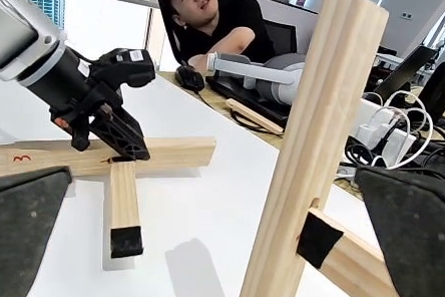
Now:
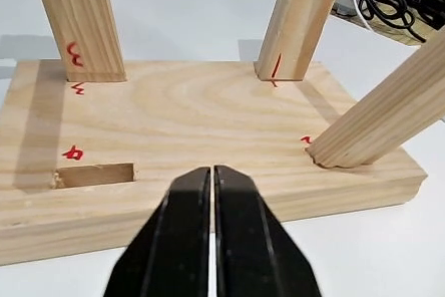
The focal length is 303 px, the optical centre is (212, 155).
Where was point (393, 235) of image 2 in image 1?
out of view
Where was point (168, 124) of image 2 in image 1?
out of view
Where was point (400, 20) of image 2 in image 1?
hidden
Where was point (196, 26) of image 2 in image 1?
[231, 207]
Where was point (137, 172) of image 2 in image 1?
out of view
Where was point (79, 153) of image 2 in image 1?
out of view
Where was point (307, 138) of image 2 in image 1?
out of view
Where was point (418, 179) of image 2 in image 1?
out of view
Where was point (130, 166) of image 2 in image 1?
out of view
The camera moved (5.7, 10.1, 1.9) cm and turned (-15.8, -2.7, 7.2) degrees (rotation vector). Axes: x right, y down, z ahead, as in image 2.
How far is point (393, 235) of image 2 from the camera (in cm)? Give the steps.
Same point in image 1: out of view, so can't triangulate
Estimated depth ≈ 17.6 cm
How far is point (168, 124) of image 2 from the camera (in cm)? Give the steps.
Same point in image 1: out of view, so can't triangulate
Estimated depth ≈ 17.9 cm
